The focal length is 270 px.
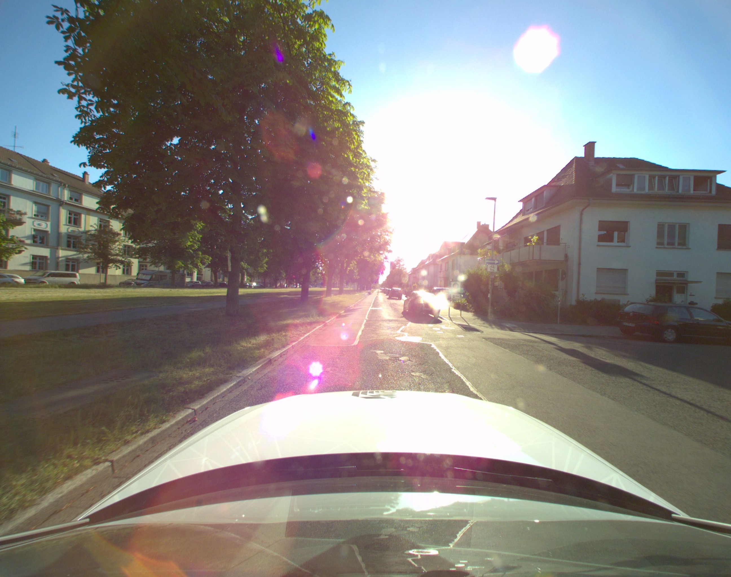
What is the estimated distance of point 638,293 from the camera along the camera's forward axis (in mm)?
15817

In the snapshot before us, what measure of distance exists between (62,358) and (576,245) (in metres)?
20.9

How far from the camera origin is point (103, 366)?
445 centimetres

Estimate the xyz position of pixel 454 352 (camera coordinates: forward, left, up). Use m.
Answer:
(6.54, -2.00, -1.54)

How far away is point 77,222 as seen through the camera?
3916 cm

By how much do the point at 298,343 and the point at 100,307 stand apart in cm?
986

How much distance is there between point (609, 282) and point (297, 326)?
17812 millimetres

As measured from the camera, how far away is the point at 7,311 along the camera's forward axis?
358 inches

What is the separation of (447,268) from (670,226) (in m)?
31.8

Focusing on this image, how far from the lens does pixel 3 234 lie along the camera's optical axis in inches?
808

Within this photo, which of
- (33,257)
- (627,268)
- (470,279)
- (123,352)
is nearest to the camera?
(123,352)

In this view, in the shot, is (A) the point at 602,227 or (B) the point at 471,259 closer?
(A) the point at 602,227

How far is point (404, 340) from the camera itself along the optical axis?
8005 mm

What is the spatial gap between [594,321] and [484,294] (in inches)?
342

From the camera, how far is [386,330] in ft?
32.8

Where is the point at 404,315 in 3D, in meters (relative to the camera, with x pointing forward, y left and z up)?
(15.65, -1.92, -1.61)

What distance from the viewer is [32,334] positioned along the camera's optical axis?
5.75 meters

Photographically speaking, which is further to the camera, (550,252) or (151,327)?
(550,252)

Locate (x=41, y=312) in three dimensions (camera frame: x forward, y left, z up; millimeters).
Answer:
(9308, 11186, -844)

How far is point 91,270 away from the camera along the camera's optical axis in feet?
135

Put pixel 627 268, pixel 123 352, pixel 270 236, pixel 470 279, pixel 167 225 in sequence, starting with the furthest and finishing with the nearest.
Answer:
pixel 470 279
pixel 627 268
pixel 270 236
pixel 167 225
pixel 123 352

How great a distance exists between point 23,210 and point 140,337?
1825 inches

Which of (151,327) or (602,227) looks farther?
(602,227)
